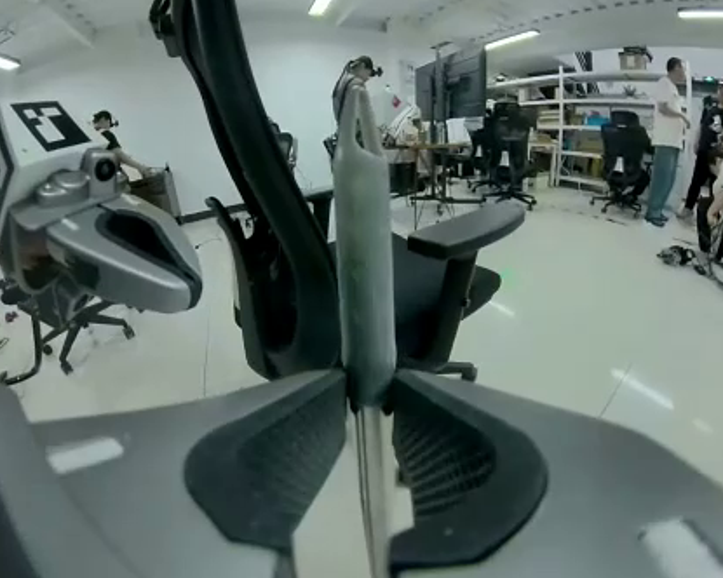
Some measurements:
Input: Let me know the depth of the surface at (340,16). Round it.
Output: Approx. 249 centimetres
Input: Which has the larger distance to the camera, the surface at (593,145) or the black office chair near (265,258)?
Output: The surface at (593,145)
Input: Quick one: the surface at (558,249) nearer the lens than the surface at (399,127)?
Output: Yep
